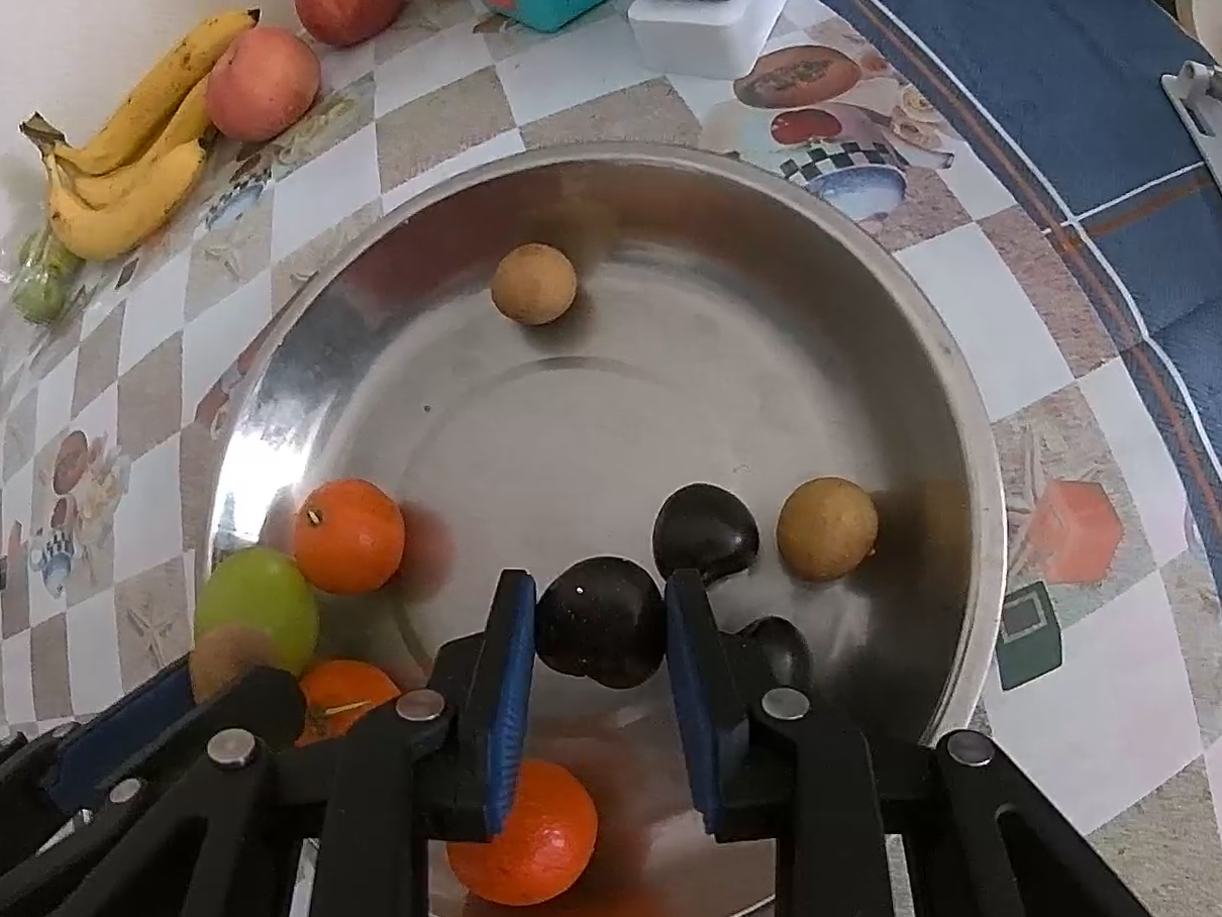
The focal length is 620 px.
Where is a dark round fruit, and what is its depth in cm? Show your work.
Location: (598, 617)
Edge pixels: (599, 556), (599, 683)
Span in the image = 683 - 556 = 127 px
Real span ≈ 2.5 cm
Depth = focal length × real span / span in the image = 620 × 2.5 / 127 = 12.2 cm
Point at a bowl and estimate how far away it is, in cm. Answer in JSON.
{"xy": [744, 343], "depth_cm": 17.5}
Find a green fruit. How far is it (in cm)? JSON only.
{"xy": [256, 590], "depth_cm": 15.3}
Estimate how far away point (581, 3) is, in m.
0.25
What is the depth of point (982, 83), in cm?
18.2
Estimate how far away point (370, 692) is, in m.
0.15
